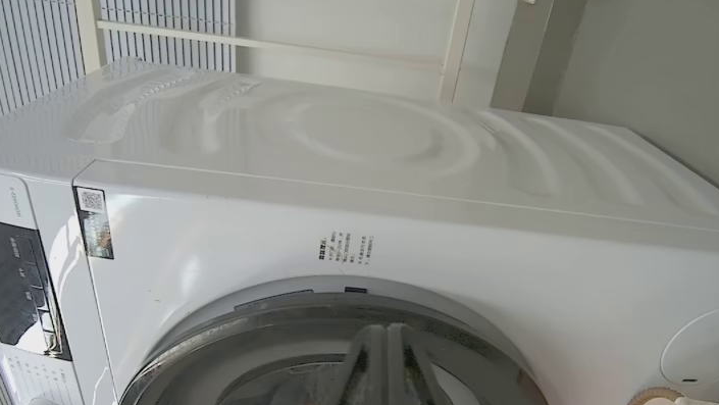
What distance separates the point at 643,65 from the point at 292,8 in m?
0.795

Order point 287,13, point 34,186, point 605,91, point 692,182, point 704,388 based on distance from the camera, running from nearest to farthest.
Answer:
1. point 34,186
2. point 704,388
3. point 692,182
4. point 605,91
5. point 287,13

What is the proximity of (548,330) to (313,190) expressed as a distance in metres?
0.266

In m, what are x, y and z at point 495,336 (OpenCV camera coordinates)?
(0.127, 0.125, 0.454)

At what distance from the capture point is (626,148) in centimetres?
75.0

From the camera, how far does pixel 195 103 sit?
2.148 ft

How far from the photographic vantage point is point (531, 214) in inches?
18.67

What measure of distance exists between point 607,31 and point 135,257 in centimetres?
95.3

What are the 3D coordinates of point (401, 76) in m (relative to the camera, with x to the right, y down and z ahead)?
(0.105, -0.315, 1.359)

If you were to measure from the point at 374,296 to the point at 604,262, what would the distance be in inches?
8.39

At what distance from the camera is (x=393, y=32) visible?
131.8 centimetres

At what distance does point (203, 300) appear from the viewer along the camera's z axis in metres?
0.463

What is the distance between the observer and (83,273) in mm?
450

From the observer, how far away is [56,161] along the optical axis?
44.4cm

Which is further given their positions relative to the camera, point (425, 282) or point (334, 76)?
point (334, 76)

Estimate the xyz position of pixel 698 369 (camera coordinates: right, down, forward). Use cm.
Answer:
(36.3, 17.6, 50.0)

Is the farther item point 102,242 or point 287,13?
point 287,13

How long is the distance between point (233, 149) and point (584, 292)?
372 mm

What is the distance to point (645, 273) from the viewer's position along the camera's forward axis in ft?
1.491

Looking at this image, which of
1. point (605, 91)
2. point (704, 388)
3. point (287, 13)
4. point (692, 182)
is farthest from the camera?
point (287, 13)

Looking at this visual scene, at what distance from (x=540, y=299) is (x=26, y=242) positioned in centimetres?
46.7

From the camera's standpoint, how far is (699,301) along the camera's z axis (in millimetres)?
468

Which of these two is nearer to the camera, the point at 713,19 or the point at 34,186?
the point at 34,186
